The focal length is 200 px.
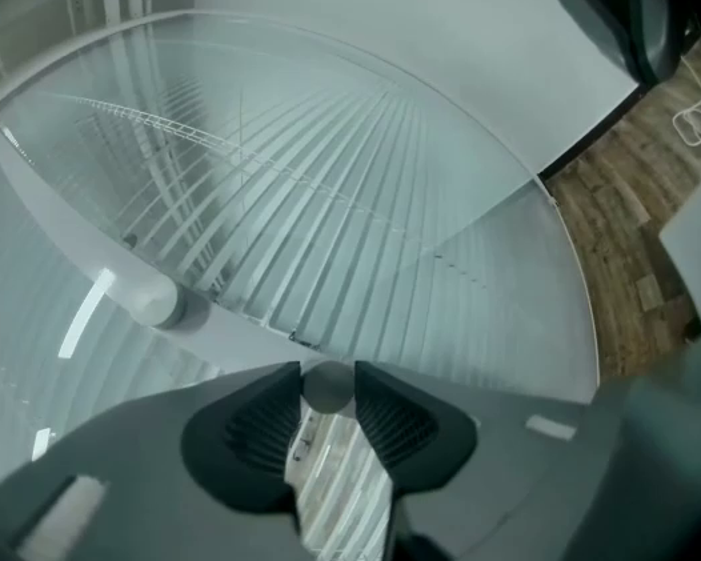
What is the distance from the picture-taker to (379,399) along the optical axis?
0.082 meters

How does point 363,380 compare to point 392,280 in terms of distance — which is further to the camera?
point 392,280

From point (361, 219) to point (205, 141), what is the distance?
19.4 centimetres

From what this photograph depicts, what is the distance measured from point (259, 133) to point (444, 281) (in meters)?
0.280

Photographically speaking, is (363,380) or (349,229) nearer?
(363,380)

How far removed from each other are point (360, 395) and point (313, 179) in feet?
0.651

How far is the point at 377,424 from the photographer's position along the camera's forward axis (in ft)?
0.274

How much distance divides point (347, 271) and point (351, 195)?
9.0 cm

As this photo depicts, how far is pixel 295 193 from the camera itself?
0.593 feet

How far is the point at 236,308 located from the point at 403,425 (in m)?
0.123

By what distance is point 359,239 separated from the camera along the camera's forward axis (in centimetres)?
19.3

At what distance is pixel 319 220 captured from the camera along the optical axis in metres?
0.183

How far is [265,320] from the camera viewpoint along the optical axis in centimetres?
13.5

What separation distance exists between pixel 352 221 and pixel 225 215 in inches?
4.66

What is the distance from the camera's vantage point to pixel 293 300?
0.491 ft

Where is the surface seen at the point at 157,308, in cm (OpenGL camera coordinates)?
(-9.8, -1.6, -7.7)

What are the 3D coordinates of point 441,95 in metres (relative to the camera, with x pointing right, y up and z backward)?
(0.388, 0.736, -0.595)

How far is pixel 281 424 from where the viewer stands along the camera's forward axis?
3.07 inches

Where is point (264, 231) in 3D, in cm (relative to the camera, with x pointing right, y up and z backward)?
(-7.2, 4.1, -15.7)

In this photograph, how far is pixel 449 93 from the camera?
0.577 metres

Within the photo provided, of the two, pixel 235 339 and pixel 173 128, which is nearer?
pixel 235 339
